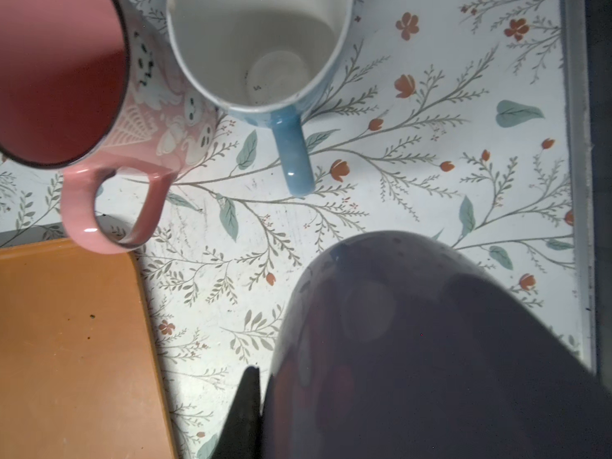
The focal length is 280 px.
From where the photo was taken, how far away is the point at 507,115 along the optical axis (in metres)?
0.221

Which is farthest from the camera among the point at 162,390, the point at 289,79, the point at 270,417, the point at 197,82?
the point at 162,390

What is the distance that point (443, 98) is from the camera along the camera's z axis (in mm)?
219

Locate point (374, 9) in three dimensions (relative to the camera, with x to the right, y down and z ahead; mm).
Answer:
(50, -153, 211)

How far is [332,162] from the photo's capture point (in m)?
0.225

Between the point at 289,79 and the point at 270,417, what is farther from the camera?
the point at 289,79

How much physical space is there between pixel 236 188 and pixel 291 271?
8.1 centimetres

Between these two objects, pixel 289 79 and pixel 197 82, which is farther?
pixel 289 79

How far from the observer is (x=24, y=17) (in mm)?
117

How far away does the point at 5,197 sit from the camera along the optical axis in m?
0.227

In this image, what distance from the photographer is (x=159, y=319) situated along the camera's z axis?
0.242m

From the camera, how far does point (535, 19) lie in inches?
8.38

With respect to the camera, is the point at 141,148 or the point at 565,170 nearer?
the point at 141,148

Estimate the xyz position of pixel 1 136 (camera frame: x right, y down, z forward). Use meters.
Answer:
(-0.142, -0.040, 0.112)

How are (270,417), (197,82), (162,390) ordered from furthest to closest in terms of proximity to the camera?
1. (162,390)
2. (197,82)
3. (270,417)

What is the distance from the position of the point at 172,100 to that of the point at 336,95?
12.7 centimetres

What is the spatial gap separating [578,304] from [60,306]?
43.7cm

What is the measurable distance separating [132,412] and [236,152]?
0.250 metres

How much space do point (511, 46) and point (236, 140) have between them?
8.26 inches

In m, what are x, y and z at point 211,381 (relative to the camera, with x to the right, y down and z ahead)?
(-0.089, 0.131, 0.250)

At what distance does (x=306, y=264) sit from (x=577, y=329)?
21.1 centimetres

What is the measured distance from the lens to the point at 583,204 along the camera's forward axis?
244 millimetres

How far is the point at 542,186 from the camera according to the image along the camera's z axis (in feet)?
0.748
